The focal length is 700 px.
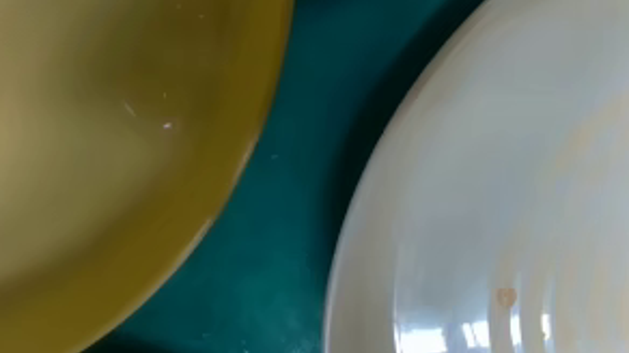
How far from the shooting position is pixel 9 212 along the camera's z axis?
0.141 m

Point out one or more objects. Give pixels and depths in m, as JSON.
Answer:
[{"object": "tray", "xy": [358, 29], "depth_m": 0.134}]

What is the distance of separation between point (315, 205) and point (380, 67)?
31 millimetres

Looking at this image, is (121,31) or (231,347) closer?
(121,31)

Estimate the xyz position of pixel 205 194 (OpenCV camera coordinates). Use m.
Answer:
(-0.019, 0.003, 0.127)

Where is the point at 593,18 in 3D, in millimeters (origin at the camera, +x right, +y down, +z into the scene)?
(53, -30, 127)

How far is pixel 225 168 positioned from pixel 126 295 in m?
0.031

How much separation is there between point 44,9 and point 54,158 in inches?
1.06

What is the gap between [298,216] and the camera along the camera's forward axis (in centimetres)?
14.6

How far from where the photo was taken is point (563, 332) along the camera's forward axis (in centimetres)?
15.2

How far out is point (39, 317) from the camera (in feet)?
0.467

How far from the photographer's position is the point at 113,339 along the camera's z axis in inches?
6.13

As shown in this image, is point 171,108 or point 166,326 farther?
point 166,326

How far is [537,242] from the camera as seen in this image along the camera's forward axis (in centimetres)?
14.4

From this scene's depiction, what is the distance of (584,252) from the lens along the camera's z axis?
0.477 ft

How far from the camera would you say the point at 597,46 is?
0.129 m
